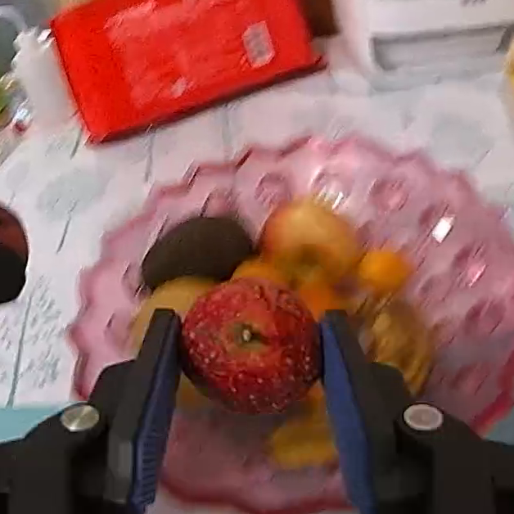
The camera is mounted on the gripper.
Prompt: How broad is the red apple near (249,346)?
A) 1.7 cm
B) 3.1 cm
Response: B

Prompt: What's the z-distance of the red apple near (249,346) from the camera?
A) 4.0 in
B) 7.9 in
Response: A

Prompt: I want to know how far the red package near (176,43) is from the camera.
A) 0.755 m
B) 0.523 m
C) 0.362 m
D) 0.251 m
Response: B

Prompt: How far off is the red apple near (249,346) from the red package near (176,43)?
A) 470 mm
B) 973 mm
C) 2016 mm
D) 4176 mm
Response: A

